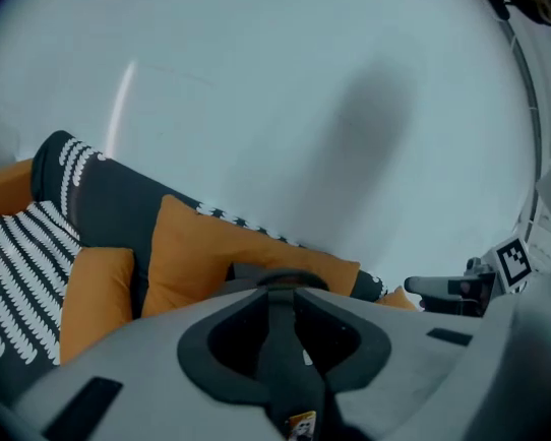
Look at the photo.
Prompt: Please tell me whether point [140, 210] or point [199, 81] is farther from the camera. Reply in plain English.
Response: That would be point [140, 210].

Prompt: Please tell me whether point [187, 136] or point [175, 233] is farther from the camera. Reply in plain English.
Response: That would be point [187, 136].

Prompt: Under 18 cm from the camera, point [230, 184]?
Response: Nope

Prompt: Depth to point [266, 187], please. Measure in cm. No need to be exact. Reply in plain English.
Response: I'd estimate 41 cm.

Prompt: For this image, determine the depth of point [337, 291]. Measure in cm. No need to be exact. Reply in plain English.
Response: Roughly 38 cm from the viewpoint.

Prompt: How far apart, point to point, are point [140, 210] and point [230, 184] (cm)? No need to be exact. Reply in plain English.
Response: It's about 28 cm.

